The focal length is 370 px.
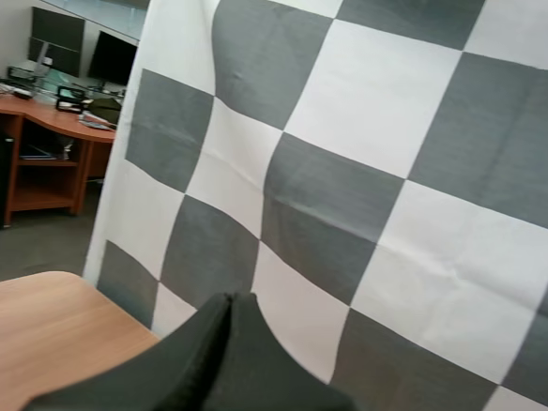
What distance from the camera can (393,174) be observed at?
391mm

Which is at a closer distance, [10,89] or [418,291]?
[418,291]

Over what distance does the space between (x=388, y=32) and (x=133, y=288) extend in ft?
1.792

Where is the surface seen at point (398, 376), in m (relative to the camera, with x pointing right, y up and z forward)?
(0.139, -0.192, 0.403)

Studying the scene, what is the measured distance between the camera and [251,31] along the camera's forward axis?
46.2 centimetres

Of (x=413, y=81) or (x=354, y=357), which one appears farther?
(x=354, y=357)

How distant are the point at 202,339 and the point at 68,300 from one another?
53.9cm

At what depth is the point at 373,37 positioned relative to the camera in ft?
1.304

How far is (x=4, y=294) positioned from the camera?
0.500 m

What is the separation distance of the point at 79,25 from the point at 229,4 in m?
2.547

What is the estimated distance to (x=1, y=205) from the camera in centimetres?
177.8

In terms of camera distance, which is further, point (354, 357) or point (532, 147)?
point (354, 357)

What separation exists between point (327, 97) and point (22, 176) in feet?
7.613

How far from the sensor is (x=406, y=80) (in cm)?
38.5

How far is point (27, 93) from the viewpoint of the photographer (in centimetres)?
215.9

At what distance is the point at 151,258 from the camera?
611 mm

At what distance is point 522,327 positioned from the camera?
334mm

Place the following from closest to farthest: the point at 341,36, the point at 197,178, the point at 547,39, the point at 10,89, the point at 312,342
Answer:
the point at 547,39 → the point at 341,36 → the point at 312,342 → the point at 197,178 → the point at 10,89

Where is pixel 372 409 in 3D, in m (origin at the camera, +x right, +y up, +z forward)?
(0.119, -0.248, 0.434)

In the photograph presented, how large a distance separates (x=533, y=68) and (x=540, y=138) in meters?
0.068

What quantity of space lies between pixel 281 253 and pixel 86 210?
204.6 cm

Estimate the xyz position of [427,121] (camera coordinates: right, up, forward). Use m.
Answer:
(0.160, 0.088, 0.377)

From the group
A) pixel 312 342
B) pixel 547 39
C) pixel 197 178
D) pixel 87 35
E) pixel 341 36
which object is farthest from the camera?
pixel 87 35
